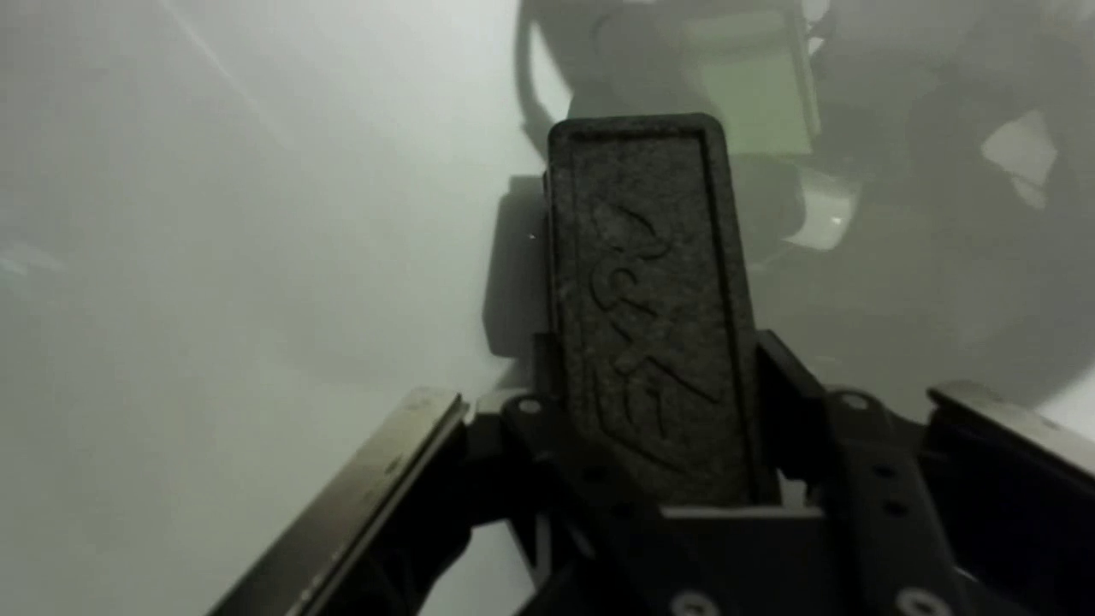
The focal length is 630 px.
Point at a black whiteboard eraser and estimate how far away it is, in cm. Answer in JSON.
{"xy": [645, 299], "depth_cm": 15.5}
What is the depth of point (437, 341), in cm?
20.5
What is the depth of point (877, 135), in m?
0.213
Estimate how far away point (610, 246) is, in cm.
15.9
